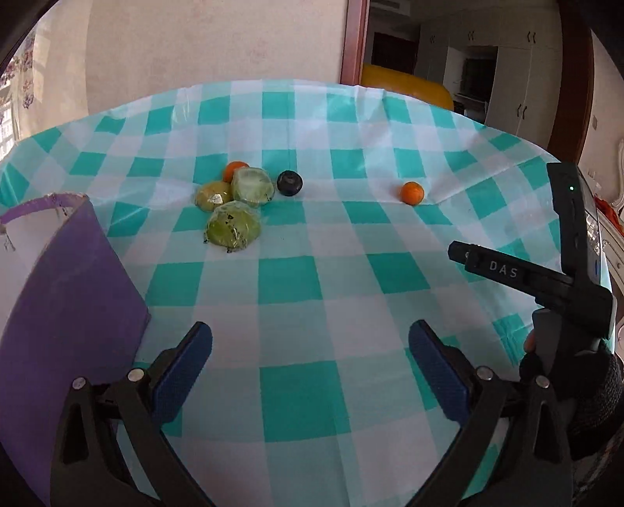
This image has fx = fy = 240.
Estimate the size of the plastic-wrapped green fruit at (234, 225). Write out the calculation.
True span: about 5.1 cm
Opposite edges: (222, 246), (247, 205)
Span in pixels = sqrt((247 - 222)^2 + (246 - 205)^2) = 48 px
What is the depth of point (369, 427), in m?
0.128
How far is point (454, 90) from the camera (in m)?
2.137
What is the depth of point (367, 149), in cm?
37.5
